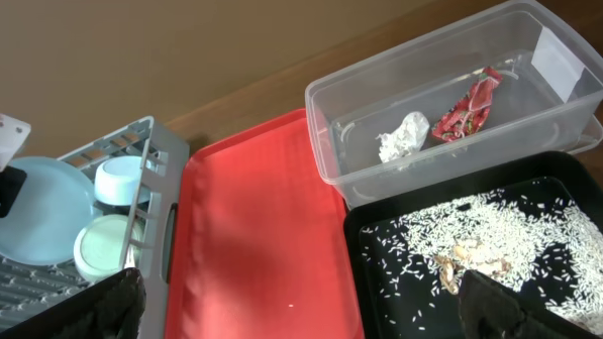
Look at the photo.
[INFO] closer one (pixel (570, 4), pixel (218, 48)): pixel (570, 4)
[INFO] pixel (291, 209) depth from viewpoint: 0.512 meters
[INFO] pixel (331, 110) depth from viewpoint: 0.534 meters
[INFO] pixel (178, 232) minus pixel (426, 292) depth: 0.189 meters
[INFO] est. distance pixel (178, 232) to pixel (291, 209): 0.209 meters
